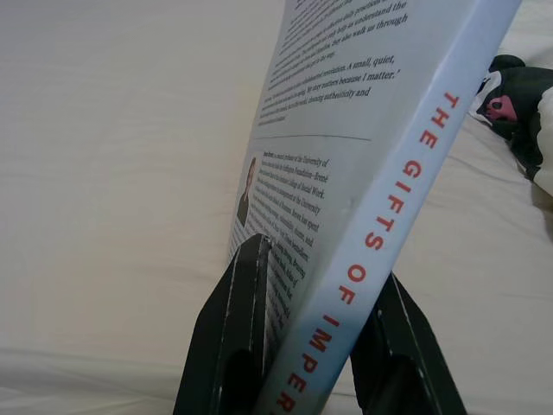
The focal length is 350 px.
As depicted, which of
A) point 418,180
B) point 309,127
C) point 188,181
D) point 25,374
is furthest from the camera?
point 188,181

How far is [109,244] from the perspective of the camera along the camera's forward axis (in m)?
0.260

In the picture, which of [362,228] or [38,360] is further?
[38,360]

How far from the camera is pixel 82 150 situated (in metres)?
0.332

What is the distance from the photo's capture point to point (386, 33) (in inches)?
3.35

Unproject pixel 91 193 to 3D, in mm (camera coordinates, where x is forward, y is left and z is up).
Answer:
(294, 155, 11)

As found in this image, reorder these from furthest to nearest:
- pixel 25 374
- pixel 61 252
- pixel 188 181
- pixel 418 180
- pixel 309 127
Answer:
pixel 188 181
pixel 61 252
pixel 25 374
pixel 309 127
pixel 418 180

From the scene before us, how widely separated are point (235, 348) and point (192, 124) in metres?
0.330

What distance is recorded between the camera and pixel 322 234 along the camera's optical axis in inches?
2.97

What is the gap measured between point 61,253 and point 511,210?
0.365 metres

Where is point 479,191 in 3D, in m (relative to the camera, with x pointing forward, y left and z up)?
(0.322, -0.186, 0.014)

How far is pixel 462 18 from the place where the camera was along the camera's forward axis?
65 millimetres

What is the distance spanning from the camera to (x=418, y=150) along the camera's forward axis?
0.065 meters

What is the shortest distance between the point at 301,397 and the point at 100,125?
36.6cm

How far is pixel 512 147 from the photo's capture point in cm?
37.2

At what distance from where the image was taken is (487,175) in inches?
13.30

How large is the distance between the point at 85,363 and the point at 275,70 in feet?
0.680

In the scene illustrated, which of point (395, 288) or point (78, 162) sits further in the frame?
point (78, 162)

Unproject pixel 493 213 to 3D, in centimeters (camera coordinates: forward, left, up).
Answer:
(30.3, -18.7, -0.5)

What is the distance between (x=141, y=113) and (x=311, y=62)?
0.970 feet

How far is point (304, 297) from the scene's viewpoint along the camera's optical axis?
2.74 inches

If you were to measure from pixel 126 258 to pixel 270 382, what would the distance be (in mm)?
214
